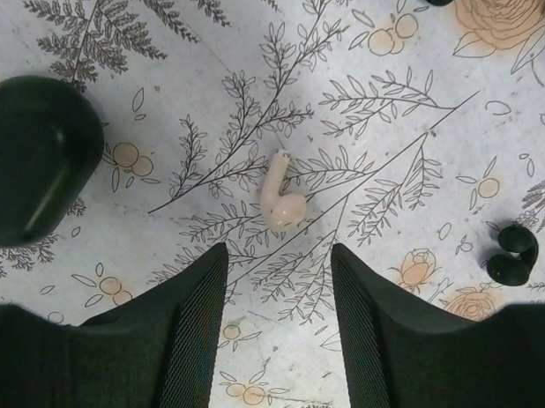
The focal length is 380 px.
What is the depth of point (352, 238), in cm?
16.5
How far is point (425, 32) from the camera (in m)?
0.137
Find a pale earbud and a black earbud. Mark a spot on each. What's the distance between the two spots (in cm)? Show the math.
Pale earbud: at (283, 207), depth ≈ 15.6 cm
Black earbud: at (509, 269), depth ≈ 16.5 cm
Difference in the image plane ≈ 10.3 cm
Depth difference = 16.5 - 15.6 = 0.9 cm
Total distance = √(difference in the image plane² + depth difference²) = √(10.3² + 0.9²) = 10.3 cm
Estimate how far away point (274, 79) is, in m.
0.140
